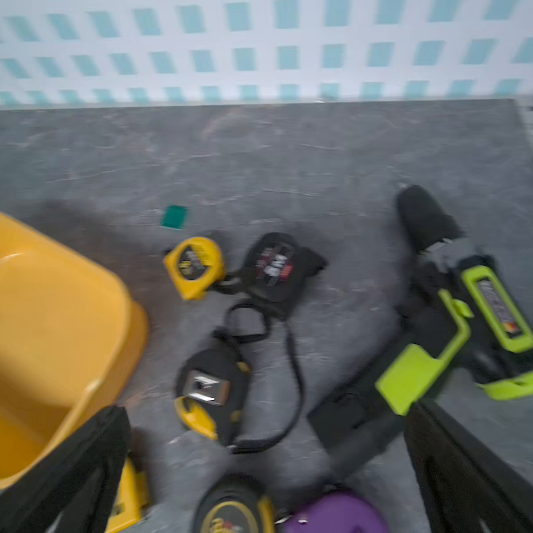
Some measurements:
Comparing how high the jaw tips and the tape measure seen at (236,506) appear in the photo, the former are higher.
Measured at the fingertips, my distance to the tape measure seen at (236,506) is 18 centimetres.
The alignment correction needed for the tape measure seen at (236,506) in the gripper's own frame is 2 centimetres left and 16 centimetres down.
